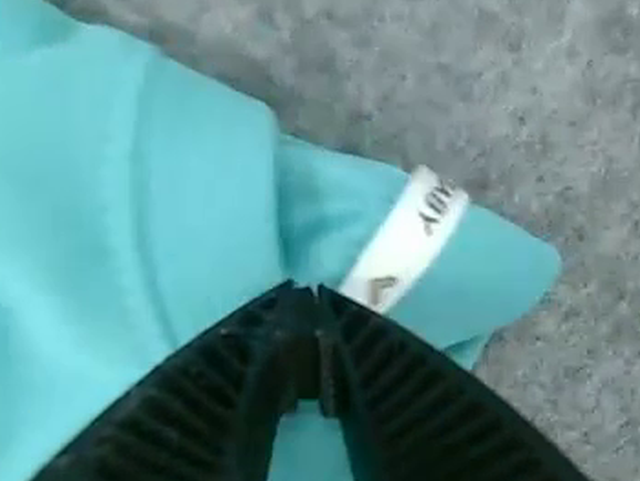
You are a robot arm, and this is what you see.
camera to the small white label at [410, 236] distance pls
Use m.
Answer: Around 0.133 m
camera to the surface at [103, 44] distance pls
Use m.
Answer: Around 0.125 m
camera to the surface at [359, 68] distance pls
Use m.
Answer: Around 0.144 m
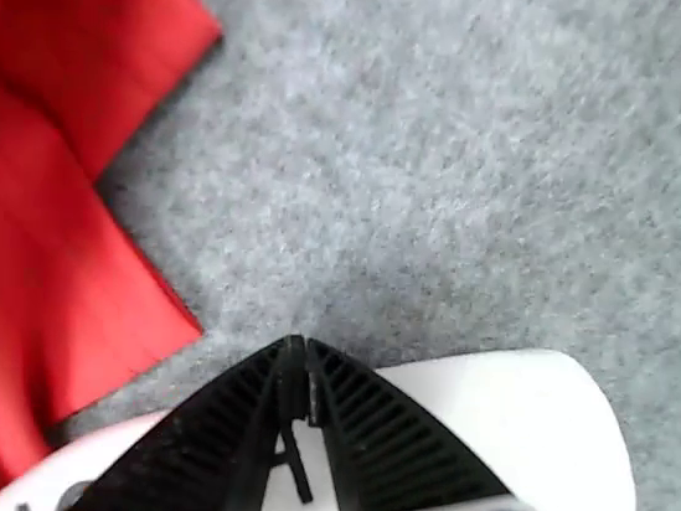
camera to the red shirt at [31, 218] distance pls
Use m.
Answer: Around 0.127 m
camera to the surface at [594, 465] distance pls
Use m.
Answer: Around 0.141 m
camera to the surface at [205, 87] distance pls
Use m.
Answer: Around 0.126 m
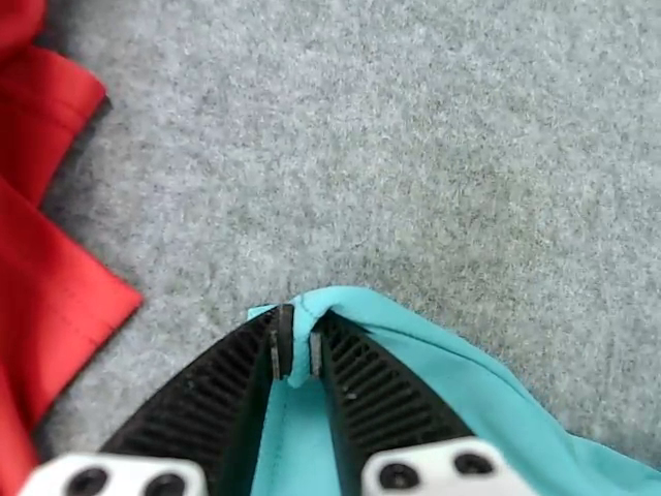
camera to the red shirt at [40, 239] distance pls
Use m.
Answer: Around 0.149 m
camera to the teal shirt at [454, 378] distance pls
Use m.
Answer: Around 0.148 m
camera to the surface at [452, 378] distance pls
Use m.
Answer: Around 0.148 m
